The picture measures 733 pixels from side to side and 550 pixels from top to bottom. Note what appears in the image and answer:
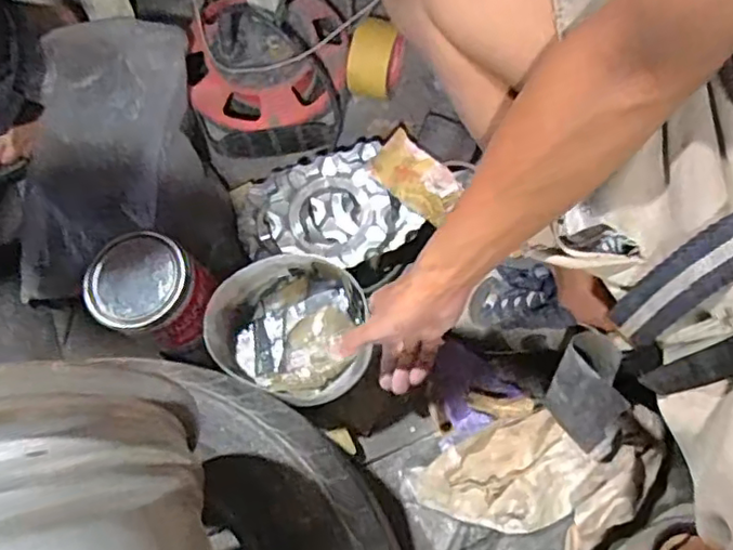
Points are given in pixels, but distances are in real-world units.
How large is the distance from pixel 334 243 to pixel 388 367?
17.1 centimetres

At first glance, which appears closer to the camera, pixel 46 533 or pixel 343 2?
pixel 46 533

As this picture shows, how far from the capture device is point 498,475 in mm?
666

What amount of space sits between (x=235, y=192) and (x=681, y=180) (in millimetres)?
527

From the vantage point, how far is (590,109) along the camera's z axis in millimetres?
411

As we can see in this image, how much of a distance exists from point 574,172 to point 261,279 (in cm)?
39.1

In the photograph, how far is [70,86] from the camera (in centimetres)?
77.6

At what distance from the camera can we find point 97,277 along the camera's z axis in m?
0.66

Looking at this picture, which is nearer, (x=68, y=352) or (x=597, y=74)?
(x=597, y=74)

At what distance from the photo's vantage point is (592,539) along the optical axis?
63.2 cm

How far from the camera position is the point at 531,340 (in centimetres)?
67.3

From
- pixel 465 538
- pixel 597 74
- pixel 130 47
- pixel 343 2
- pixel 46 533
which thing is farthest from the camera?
pixel 343 2

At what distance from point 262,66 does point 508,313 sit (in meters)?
0.39

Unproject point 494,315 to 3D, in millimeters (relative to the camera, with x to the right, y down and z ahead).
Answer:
(135, 43, 688)

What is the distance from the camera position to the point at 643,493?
2.087ft

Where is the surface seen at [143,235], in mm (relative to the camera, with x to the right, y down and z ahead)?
(-222, -39, 677)

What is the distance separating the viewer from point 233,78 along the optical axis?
77.5 cm

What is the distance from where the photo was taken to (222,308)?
702mm

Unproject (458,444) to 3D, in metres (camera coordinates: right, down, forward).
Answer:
(0.094, 0.172, 0.664)

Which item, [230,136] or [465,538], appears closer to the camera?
[465,538]

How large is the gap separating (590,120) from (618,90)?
0.03 metres

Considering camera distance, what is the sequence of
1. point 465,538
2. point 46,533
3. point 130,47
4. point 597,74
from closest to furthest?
point 46,533, point 597,74, point 465,538, point 130,47

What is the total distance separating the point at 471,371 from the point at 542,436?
0.334 ft
